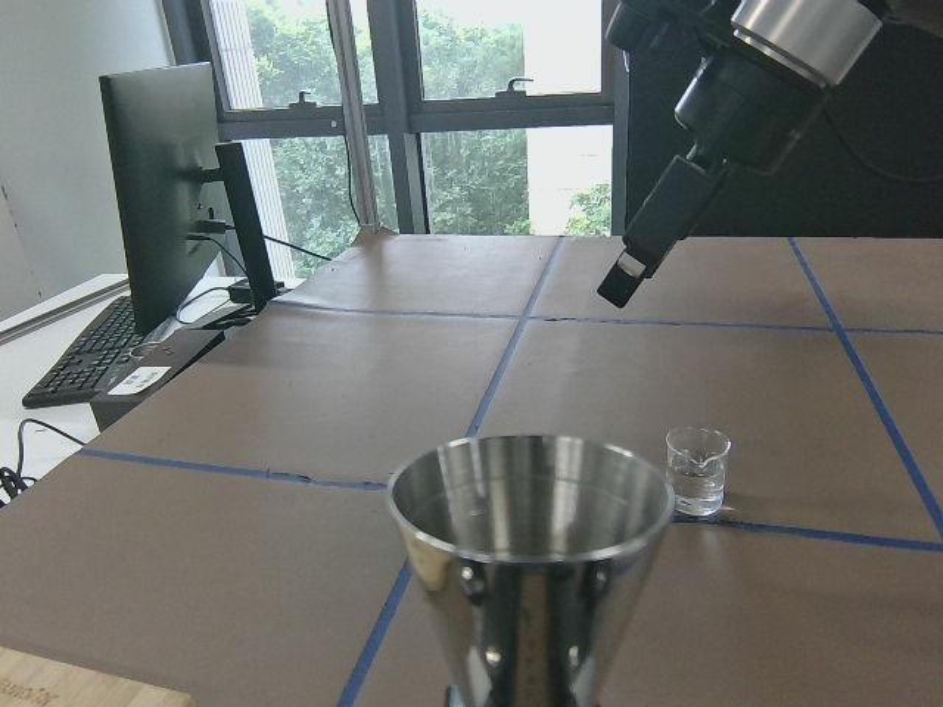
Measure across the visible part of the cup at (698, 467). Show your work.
Physical span ≈ 7.1 cm
Edge pixels: (698, 429), (698, 514)
Span in the image = 514 − 429 = 85 px
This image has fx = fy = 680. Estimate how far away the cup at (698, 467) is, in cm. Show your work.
Distance from the camera = focal length × physical span ÷ span in the image = 680 × 7.1 ÷ 85 = 56.8 cm
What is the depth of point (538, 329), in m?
0.924
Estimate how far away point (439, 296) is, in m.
1.057
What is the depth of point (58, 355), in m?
1.188
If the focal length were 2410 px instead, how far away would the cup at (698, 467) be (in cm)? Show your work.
Distance from the camera = focal length × physical span ÷ span in the image = 2410 × 7.1 ÷ 85 = 201.3 cm
